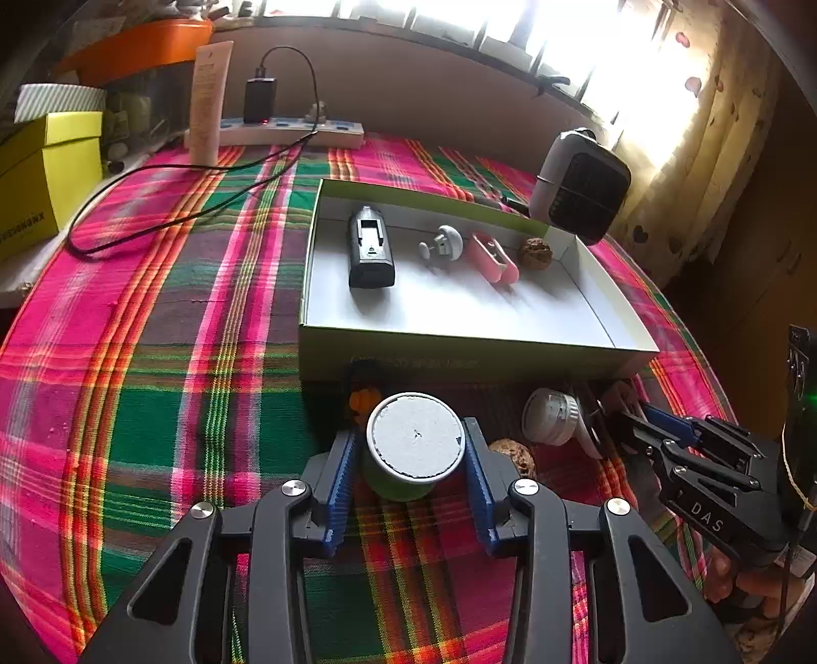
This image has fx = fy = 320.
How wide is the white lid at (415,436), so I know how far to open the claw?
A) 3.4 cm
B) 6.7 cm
A
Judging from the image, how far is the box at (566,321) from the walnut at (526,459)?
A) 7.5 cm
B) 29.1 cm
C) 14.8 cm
C
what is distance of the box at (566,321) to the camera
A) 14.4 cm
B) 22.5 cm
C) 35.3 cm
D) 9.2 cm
B
